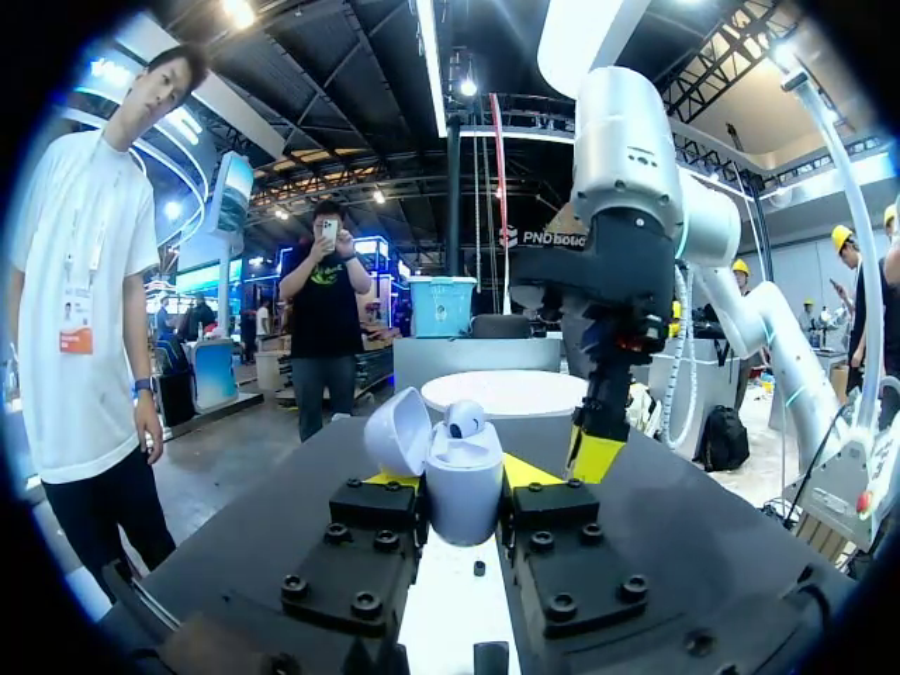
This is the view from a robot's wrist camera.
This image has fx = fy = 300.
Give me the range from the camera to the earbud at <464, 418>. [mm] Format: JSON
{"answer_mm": 101}

